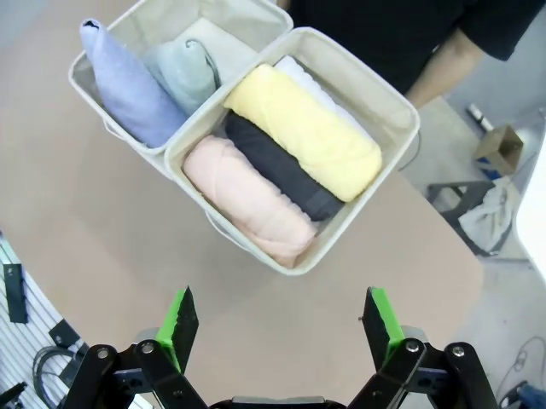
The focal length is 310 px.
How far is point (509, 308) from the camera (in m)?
1.480
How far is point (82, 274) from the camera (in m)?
0.451
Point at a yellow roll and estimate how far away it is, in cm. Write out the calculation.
Location: (328, 148)
Edge pixels: (289, 152), (323, 108)
Size in the image = sqrt((323 - 289)^2 + (152 - 108)^2) = 56 px
Real size ≈ 7.1 cm
Depth = focal length * real size / size in the image = 310 * 7.1 / 56 = 39.3 cm
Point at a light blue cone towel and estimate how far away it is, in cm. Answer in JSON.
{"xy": [133, 97], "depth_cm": 38.0}
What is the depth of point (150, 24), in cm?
42.1
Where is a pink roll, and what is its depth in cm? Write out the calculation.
Location: (264, 215)
Edge pixels: (195, 147), (302, 251)
Size in the image = sqrt((302 - 195)^2 + (251 - 147)^2) = 149 px
Real size ≈ 20.2 cm
Depth = focal length * real size / size in the image = 310 * 20.2 / 149 = 42.0 cm
